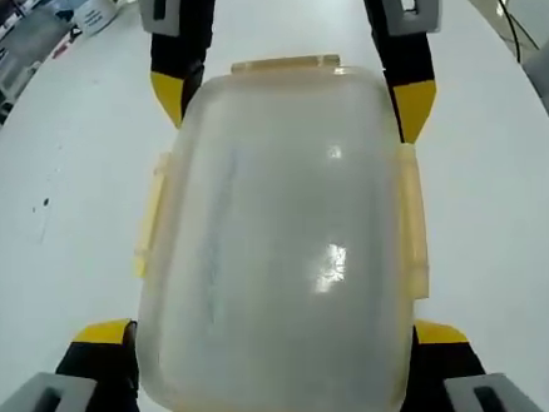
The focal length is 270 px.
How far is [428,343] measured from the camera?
0.08 meters

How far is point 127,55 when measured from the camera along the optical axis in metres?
0.32

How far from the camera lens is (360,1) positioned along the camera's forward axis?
0.26 m

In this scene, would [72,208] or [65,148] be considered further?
[65,148]

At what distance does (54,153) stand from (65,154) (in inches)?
1.66

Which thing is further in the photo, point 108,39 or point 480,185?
point 108,39

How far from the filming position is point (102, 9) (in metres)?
0.41

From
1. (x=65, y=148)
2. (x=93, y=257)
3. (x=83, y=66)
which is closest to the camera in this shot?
(x=93, y=257)

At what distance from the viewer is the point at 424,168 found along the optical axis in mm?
167

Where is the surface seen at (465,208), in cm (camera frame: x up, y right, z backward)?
(-0.2, 13.3, -15.0)

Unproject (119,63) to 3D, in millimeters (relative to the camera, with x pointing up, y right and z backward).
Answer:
(222, -245, -320)

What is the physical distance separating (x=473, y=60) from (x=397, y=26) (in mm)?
226

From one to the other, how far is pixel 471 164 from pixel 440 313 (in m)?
0.11

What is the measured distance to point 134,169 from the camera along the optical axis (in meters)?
0.22

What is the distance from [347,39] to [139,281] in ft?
0.98

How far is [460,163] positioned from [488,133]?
2.02 inches

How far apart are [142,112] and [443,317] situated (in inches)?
12.77

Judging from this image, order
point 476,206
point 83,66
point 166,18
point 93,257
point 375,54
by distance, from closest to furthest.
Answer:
point 166,18
point 476,206
point 93,257
point 375,54
point 83,66

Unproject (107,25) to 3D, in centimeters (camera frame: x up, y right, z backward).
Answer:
(44.7, -42.4, -44.8)

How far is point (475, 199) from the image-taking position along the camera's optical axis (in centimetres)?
15.0

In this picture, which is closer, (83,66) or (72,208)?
(72,208)

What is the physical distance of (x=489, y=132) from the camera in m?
0.17

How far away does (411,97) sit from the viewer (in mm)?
100
